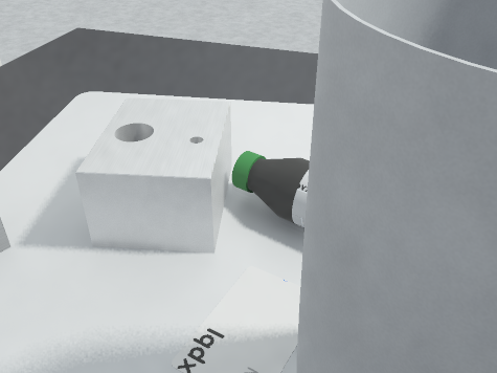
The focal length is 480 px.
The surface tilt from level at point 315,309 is 89°.
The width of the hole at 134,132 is 2.8 centimeters.
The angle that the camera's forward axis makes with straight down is 55°.
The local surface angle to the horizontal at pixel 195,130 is 0°.
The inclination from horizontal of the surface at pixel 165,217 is 90°.
